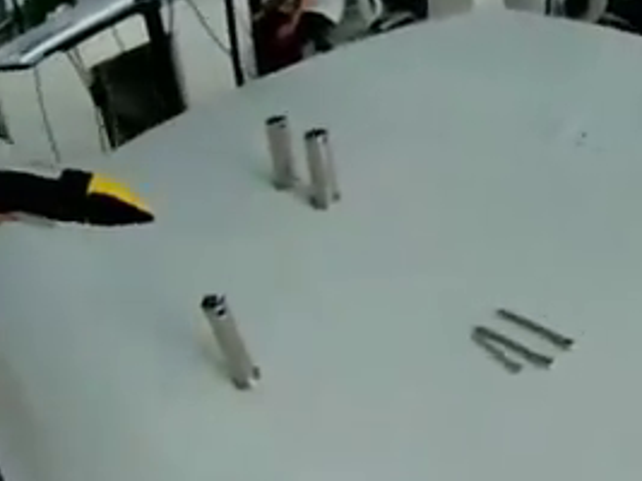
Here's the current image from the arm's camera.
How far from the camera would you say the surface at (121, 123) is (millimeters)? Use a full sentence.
The z-distance from the camera to the surface at (121, 123) is 2645 millimeters.
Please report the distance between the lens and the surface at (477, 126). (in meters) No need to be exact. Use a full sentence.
The surface at (477, 126) lies at roughly 0.52 meters from the camera.
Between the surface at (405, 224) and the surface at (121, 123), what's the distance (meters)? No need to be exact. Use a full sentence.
The actual distance between the surface at (405, 224) and the surface at (121, 123) is close to 2.63 meters.
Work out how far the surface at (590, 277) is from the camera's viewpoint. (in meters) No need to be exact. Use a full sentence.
The range from the camera to the surface at (590, 277) is 0.31 meters.
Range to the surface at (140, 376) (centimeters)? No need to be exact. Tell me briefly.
The depth of the surface at (140, 376) is 31 centimeters.
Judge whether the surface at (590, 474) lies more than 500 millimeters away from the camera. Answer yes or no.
No.
